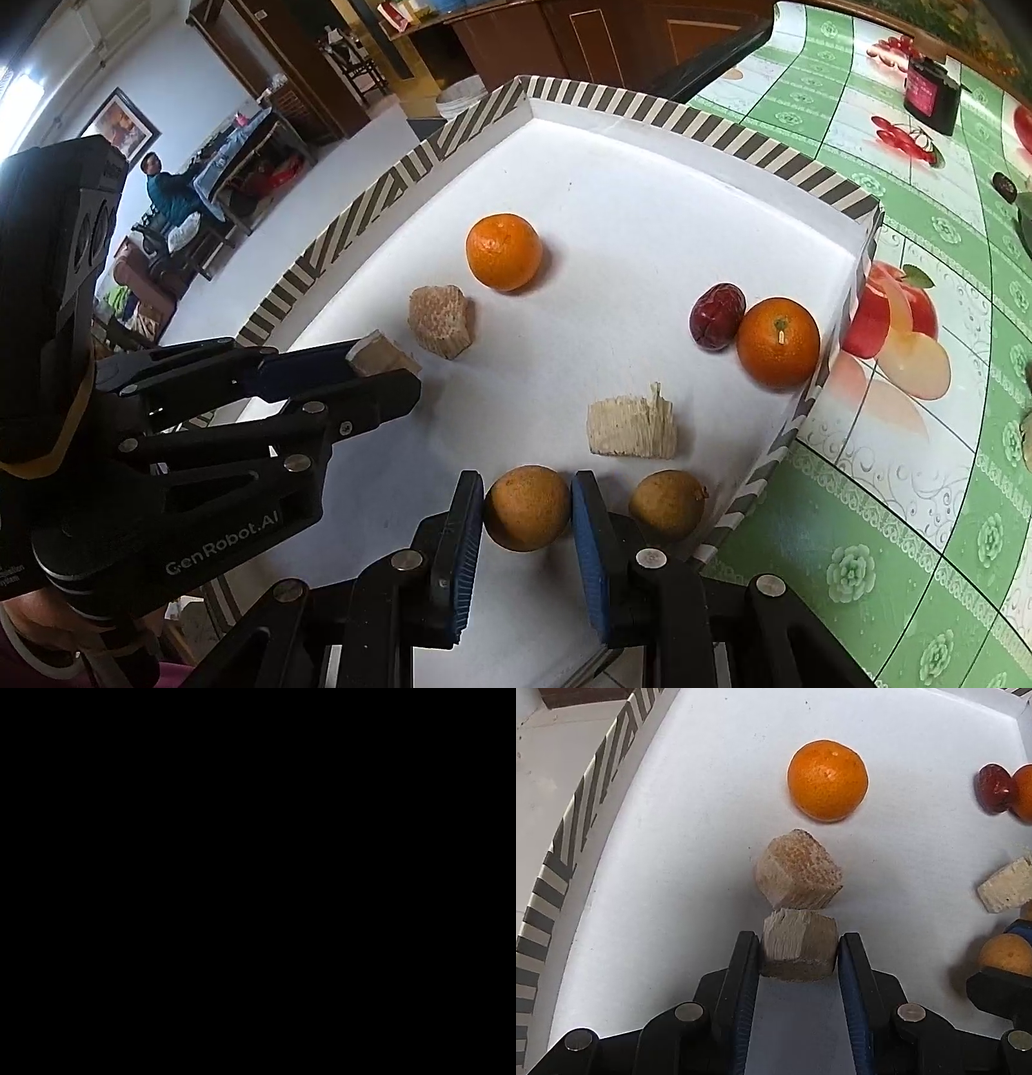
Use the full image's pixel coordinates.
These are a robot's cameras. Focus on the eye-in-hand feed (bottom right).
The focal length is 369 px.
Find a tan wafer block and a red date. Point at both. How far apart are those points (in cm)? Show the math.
Tan wafer block: pixel (799, 952), depth ≈ 10.7 cm
Red date: pixel (994, 786), depth ≈ 16.5 cm
Difference in the image plane ≈ 11.8 cm
Depth difference = 16.5 - 10.7 = 5.8 cm
Total distance = sqrt(difference in the image plane^2 + depth difference^2) = sqrt(11.8^2 + 5.8^2) = 13.1 cm
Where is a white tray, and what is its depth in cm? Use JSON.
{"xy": [861, 705], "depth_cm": 19.8}
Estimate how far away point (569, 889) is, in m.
0.118
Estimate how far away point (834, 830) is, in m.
0.162
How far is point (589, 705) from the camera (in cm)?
125.7
